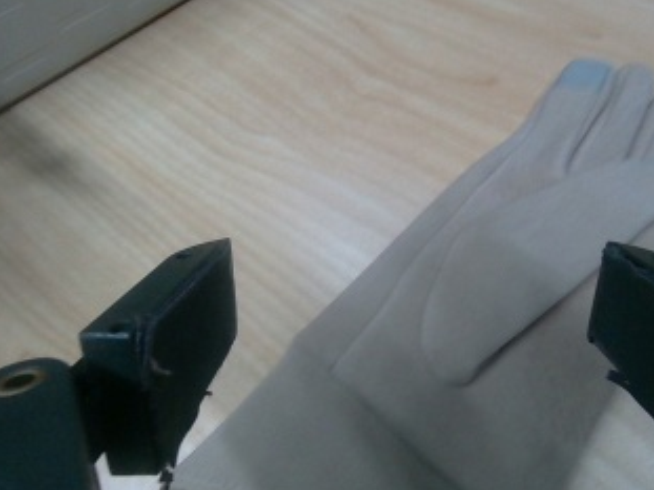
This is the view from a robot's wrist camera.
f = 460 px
Q: What's the range from the camera to pixel <247, 354>? Answer in a sentence.
A: Pixel <247, 354> appears at a camera distance of 16.2 cm.
Q: Where in the image do you see a glove, and how far from the camera (in cm)? If something is missing from the image, reply 'not visible'.
A: <512, 278>, 14.3 cm
Q: distance camera pixel <190, 377>
Answer in a sentence.
A: The distance from the camera to pixel <190, 377> is 7.7 cm.
